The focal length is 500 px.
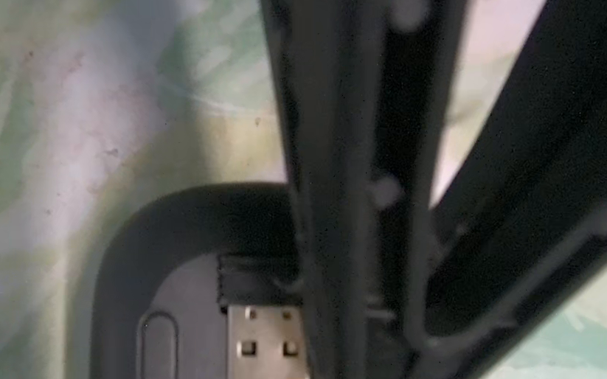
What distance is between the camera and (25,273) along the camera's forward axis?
8.8 cm

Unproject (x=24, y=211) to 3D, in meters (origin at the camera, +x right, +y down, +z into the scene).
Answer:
(-0.053, 0.004, 0.089)

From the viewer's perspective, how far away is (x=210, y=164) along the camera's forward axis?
0.10 m

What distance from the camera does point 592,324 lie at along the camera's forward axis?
101 mm

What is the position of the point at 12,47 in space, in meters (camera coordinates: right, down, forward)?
(-0.055, -0.025, 0.092)

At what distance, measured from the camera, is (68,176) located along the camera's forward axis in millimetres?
91

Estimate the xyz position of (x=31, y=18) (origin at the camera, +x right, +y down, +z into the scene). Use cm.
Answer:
(-5.2, -3.0, 9.3)

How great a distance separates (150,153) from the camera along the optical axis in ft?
0.31

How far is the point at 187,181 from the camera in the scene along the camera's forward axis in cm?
9.4

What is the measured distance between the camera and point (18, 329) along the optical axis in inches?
3.41

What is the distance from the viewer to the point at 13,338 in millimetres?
86

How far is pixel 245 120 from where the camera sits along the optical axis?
97 mm
